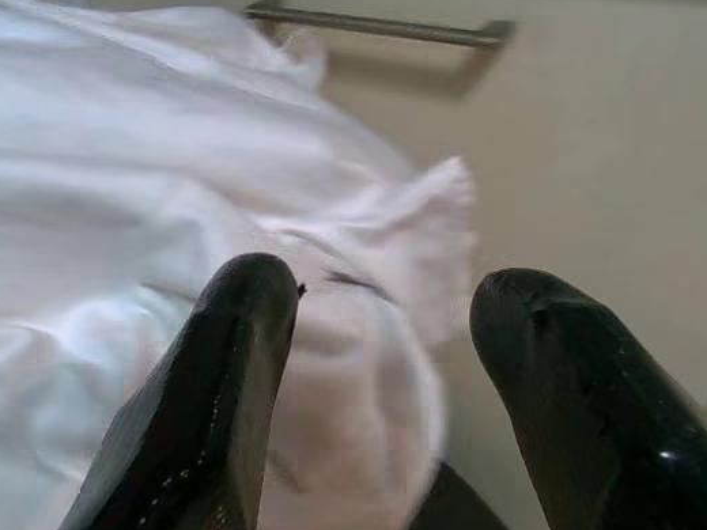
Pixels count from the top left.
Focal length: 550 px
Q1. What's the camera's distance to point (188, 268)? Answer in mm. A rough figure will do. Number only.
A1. 152

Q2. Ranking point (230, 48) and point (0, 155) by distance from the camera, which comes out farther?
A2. point (230, 48)

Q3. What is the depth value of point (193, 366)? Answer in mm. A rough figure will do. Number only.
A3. 67

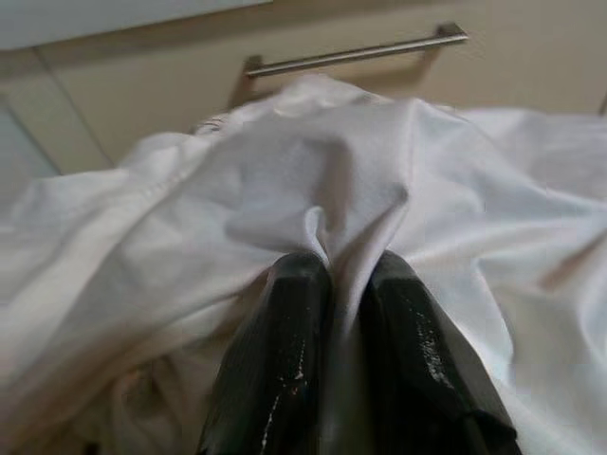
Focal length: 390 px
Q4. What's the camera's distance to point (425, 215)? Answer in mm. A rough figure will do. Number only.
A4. 110

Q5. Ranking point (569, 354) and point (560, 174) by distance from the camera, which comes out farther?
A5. point (560, 174)

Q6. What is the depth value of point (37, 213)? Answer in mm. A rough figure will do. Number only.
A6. 161

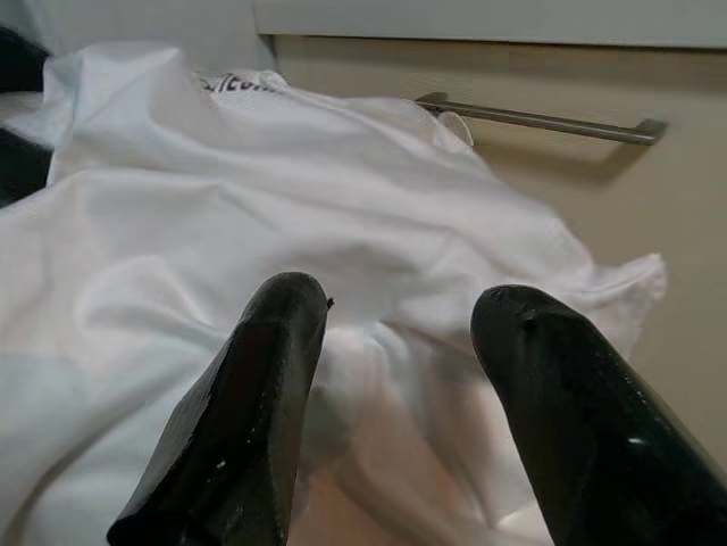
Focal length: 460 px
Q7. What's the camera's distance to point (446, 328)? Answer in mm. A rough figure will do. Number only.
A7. 133

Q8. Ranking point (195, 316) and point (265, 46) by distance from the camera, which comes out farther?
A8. point (265, 46)

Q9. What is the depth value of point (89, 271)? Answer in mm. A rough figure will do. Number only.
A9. 143

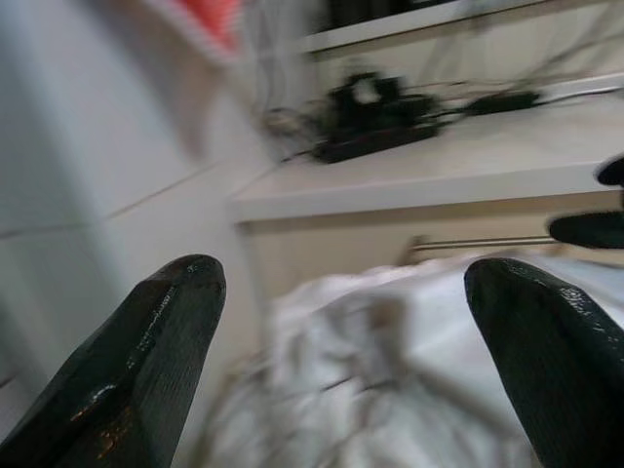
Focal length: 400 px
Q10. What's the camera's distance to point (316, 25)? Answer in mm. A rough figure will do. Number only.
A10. 842

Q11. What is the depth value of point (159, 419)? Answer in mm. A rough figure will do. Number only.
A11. 67

